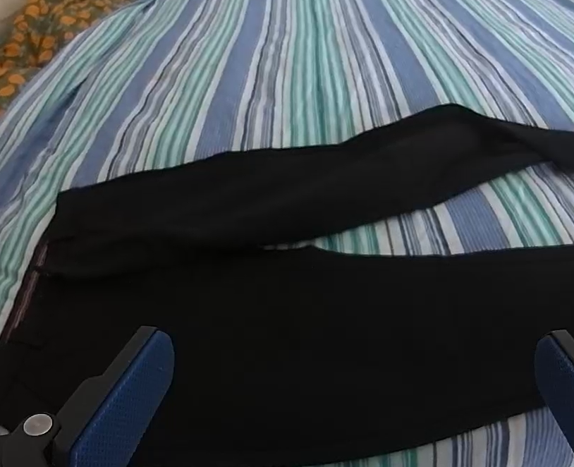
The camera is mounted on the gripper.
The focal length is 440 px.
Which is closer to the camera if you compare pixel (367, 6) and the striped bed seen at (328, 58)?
It's the striped bed seen at (328, 58).
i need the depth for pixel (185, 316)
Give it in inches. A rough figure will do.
It's roughly 16 in from the lens.
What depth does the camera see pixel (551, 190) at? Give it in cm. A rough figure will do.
46 cm, roughly.
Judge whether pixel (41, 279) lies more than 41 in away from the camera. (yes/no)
No.
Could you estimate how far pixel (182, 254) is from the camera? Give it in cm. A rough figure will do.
45 cm, roughly.
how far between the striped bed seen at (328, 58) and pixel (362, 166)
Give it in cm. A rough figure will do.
Around 36 cm, point to point.
